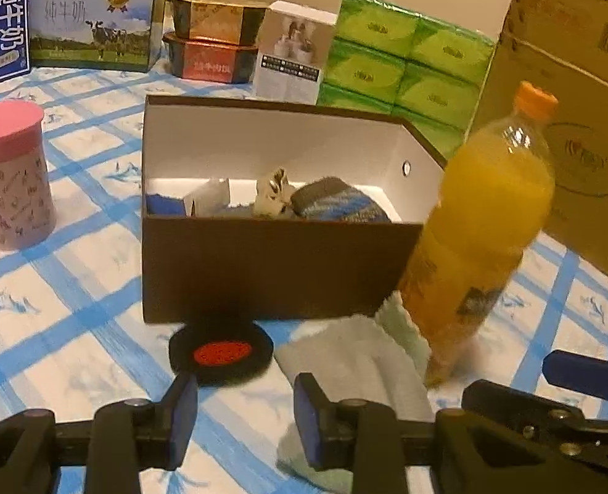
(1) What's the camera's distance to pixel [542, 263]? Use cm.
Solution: 63.4 cm
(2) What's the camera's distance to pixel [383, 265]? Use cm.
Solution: 41.2 cm
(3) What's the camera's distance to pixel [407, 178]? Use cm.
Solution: 61.2 cm
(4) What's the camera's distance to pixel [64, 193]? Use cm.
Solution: 50.6 cm
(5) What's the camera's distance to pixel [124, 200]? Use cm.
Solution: 52.1 cm
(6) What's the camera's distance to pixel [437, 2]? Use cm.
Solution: 113.7 cm
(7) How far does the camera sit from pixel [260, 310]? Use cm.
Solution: 41.4 cm
